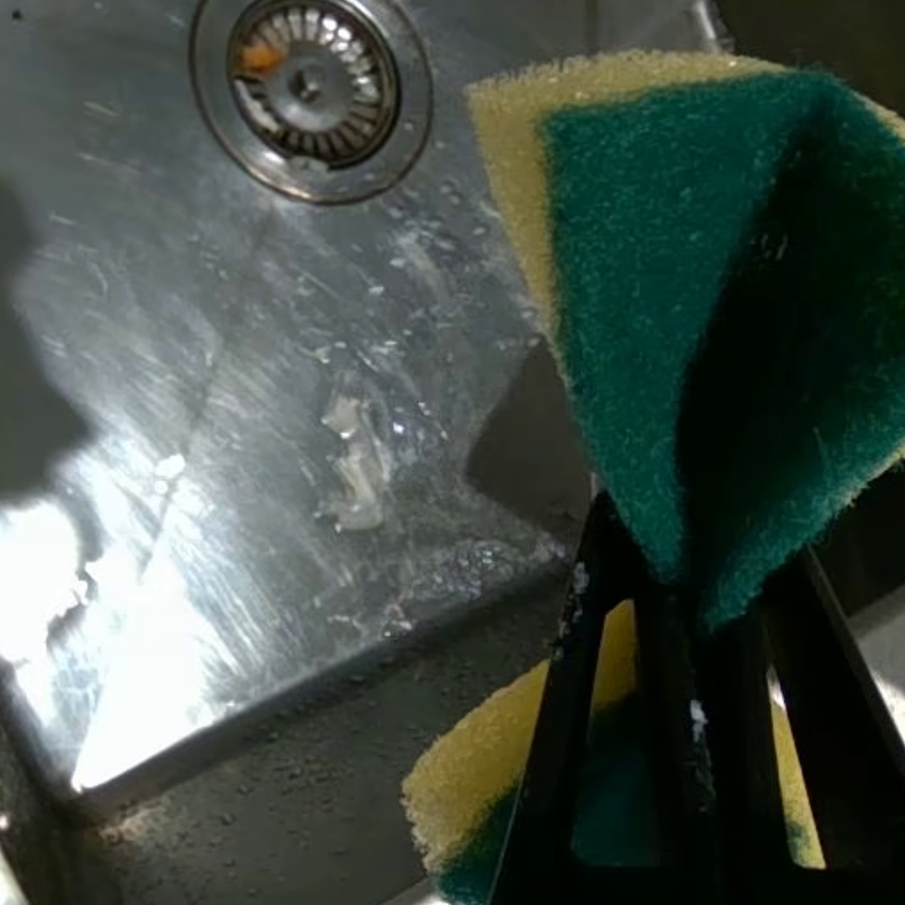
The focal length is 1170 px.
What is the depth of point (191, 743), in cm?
51.7
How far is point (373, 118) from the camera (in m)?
0.561
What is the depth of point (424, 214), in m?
0.573
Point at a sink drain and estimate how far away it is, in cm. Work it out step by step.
Location: (301, 56)
Opposite edges: (193, 76), (428, 76)
Span in pixels = 428 - 193 = 235 px
Real span ≈ 11.3 cm
Depth = focal length × real span / span in pixels = 1170 × 11.3 / 235 = 56.3 cm
